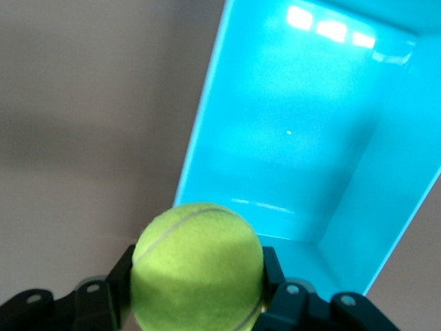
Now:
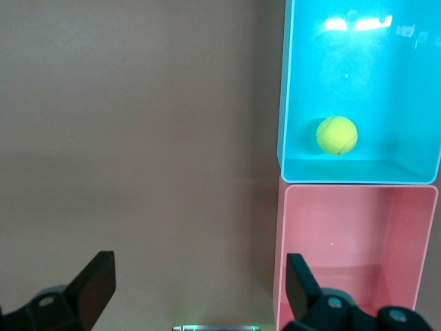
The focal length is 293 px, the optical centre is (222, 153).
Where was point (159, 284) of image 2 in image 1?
out of view
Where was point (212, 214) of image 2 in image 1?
[65, 273]
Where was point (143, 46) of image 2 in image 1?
out of view
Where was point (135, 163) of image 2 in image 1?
out of view
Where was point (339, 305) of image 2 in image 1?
on the gripper
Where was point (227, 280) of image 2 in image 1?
out of view
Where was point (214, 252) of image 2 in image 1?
hidden
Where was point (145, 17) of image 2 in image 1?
out of view
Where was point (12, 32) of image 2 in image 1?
out of view
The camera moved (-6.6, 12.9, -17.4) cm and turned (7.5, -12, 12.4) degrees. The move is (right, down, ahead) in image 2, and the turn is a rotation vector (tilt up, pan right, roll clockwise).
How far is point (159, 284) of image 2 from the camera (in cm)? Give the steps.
Same point in image 1: out of view, so can't triangulate
Estimated depth ≈ 61.5 cm
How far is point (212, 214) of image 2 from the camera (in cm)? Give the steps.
Same point in image 1: (65, 273)
Lens distortion: small
Without the rotation = (65, 273) rotated by (-7.5, 12, -12.4) degrees = (161, 334)
Disparity in y = 334 - 214 = 120 px
Pixels from centre = 334 - 153 = 181 px
Depth = (focal length · move down - pixels from centre · move ahead) / disparity = (293 · 12.9 - 181 · (-17.4)) / 120 = (3779.7 - (-3149.4)) / 120 = 6929.1 / 120 = 57.7 cm
